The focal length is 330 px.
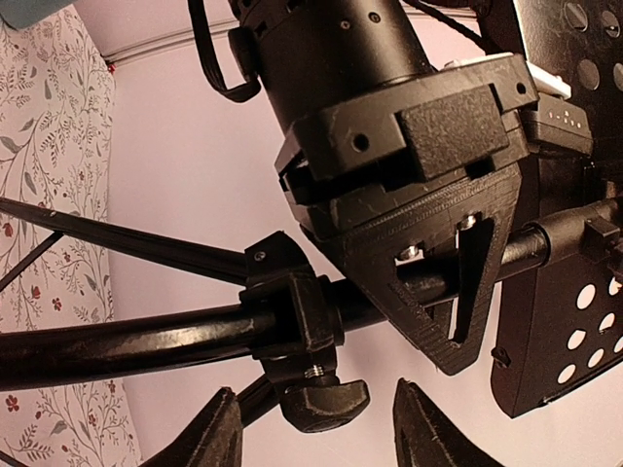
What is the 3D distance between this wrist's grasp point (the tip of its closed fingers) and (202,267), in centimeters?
7.0

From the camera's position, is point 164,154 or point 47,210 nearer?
point 47,210

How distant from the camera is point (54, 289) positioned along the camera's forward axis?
30.4cm

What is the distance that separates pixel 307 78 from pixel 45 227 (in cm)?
19.2

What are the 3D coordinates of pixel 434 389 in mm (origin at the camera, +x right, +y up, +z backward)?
(184, -239, -441)

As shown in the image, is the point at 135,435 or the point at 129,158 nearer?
the point at 135,435

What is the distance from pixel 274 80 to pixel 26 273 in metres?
0.35

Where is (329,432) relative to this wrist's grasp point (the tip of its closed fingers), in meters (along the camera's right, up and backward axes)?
(0.022, -0.236, -0.323)

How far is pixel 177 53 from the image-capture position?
24.62 inches

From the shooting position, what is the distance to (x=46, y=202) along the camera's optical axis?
31.8 cm

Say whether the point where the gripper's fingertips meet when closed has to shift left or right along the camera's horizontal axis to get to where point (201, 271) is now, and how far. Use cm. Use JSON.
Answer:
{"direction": "left", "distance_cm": 4.7}

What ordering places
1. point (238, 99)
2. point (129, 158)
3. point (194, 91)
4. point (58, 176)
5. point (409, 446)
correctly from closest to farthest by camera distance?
1. point (409, 446)
2. point (238, 99)
3. point (58, 176)
4. point (129, 158)
5. point (194, 91)

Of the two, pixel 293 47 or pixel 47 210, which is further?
pixel 47 210

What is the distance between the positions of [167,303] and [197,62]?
49.4 centimetres

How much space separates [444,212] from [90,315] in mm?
460

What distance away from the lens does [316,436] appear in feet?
1.36

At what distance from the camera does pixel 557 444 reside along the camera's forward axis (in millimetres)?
396

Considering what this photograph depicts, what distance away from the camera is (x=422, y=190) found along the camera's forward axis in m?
0.08

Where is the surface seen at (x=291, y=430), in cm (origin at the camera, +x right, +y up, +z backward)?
(-3.1, -28.4, -41.5)

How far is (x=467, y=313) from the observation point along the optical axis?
0.11 metres

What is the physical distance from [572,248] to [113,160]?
65.7 centimetres

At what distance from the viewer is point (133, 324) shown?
0.07 metres

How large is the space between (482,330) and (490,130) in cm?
7.8

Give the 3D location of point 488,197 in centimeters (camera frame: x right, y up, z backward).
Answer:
(5.1, 1.0, -8.7)

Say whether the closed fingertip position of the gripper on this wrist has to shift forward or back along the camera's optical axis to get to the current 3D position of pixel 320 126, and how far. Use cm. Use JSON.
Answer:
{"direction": "back", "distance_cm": 3.5}

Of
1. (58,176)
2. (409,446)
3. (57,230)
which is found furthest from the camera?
(58,176)

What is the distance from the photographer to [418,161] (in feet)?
0.20
